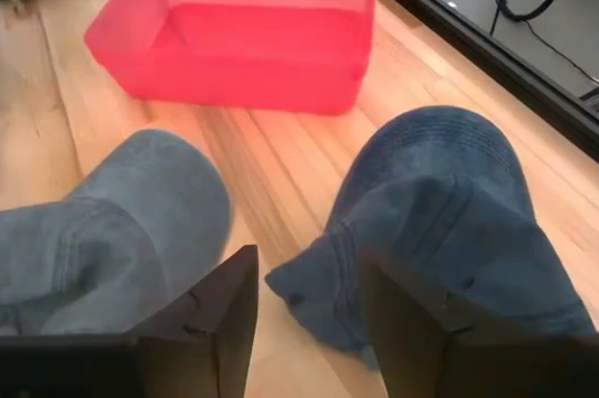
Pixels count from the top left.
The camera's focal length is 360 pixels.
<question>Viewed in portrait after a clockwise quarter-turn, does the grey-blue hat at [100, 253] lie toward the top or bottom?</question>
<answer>Top</answer>
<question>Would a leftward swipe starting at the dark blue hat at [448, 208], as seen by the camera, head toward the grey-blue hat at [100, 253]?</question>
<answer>Yes</answer>
